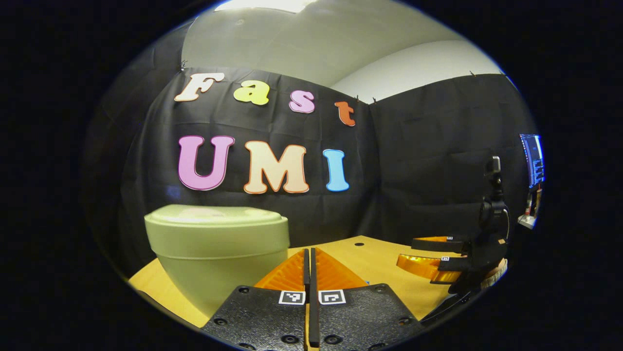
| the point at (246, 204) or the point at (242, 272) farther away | the point at (246, 204) |
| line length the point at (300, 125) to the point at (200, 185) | 686 mm |
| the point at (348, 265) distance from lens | 537 mm |
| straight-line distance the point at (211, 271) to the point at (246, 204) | 597 mm |
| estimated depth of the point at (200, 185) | 604 mm |
